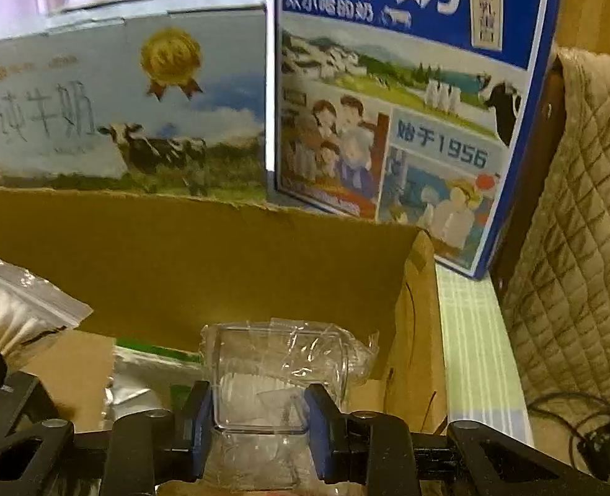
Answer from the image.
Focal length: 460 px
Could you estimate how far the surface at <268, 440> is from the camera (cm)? 12.7
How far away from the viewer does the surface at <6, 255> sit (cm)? 27.1
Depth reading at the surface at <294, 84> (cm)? 38.7
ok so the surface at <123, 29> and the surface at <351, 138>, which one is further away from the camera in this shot surface at <351, 138>
